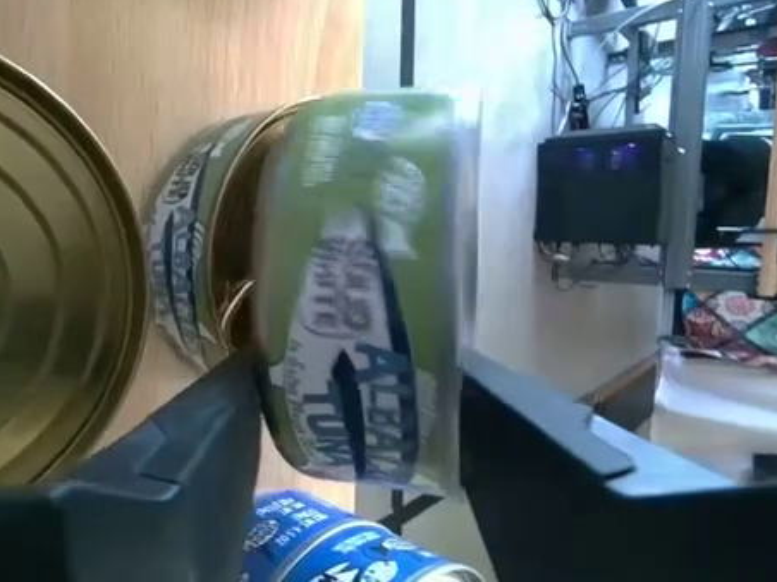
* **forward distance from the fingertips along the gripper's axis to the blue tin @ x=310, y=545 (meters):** 0.022
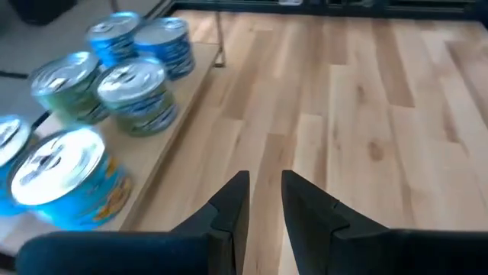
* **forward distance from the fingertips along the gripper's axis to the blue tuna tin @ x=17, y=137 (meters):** 0.132
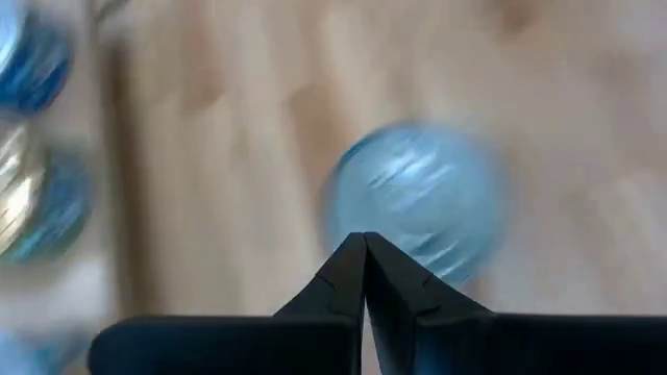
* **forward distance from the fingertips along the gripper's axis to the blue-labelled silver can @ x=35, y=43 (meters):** 0.145
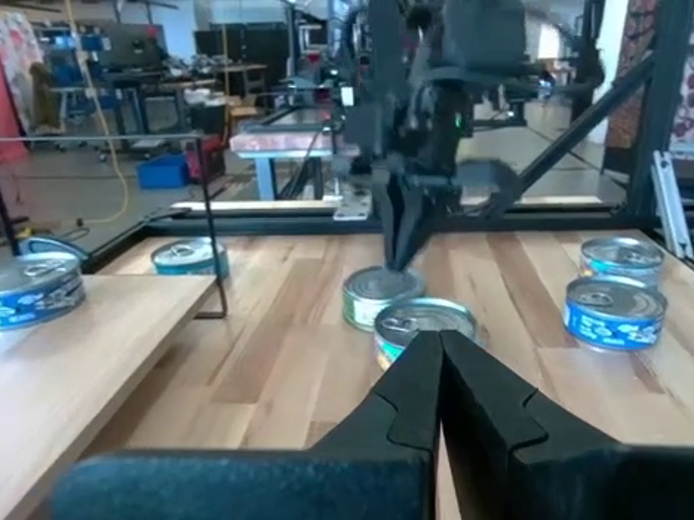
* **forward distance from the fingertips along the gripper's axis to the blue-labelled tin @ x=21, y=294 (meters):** 0.247
